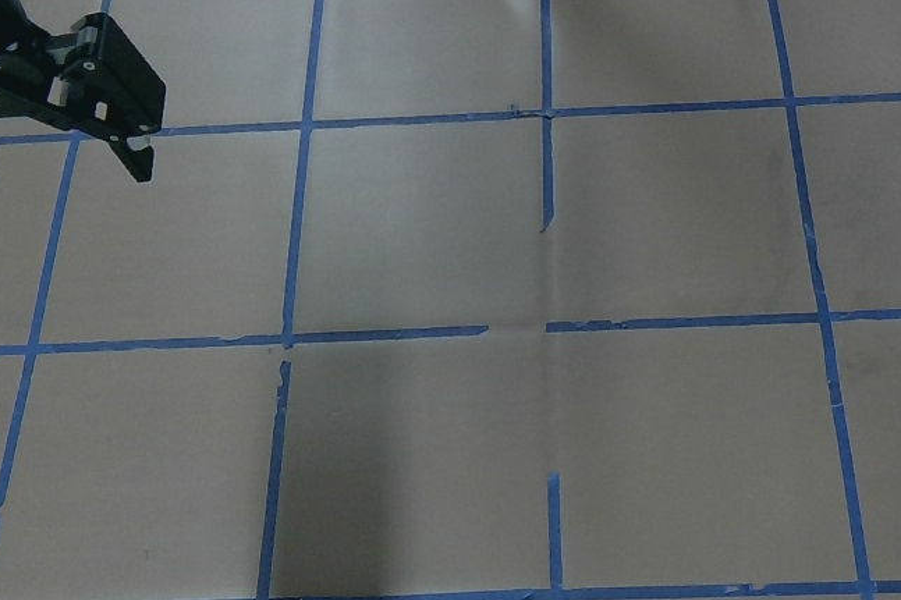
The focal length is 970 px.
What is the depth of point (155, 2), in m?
1.081
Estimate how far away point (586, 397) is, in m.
0.855
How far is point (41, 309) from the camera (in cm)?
92.1
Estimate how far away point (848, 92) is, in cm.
97.2
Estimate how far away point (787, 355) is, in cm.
86.2
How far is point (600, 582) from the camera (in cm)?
78.8
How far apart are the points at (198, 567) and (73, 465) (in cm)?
15.9
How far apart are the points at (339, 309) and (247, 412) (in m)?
0.125
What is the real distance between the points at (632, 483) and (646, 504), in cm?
2.2
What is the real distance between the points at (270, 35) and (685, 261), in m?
0.512
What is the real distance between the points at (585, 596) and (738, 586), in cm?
12.3
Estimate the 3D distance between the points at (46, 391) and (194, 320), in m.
0.144
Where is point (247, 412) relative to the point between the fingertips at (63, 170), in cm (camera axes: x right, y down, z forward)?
0.6, 15.8, 32.9
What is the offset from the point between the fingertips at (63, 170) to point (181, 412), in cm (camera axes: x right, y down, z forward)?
-5.3, 15.8, 33.2
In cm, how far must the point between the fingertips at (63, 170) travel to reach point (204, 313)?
37.9
